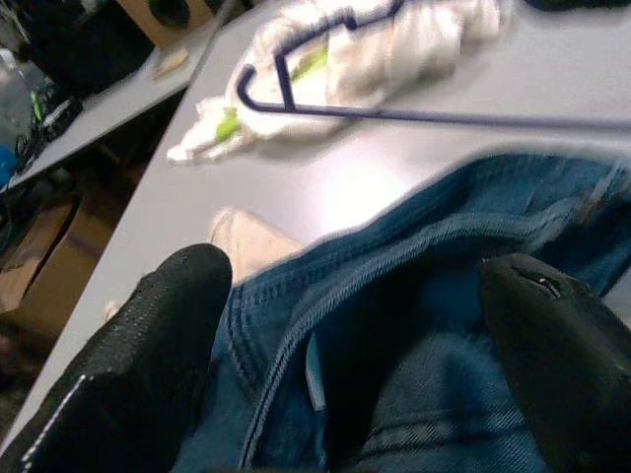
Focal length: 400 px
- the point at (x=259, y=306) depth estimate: 0.20 m
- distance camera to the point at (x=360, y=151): 0.41 m
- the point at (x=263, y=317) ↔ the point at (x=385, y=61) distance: 0.32 m
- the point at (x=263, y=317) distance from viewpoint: 0.20 m
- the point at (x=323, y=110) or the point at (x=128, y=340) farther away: The point at (x=323, y=110)
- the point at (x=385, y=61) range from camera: 0.41 m
